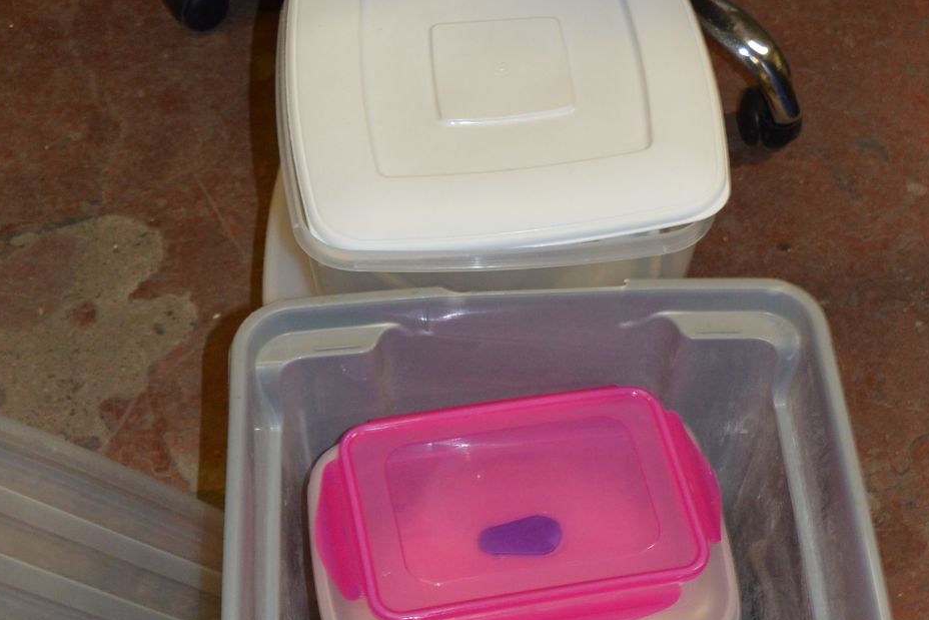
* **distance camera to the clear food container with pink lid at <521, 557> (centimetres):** 125
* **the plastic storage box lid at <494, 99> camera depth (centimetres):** 131
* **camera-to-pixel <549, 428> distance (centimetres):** 130
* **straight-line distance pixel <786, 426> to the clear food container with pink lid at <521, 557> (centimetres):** 19
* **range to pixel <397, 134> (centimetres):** 129
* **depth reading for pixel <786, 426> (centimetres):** 128
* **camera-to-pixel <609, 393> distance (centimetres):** 129
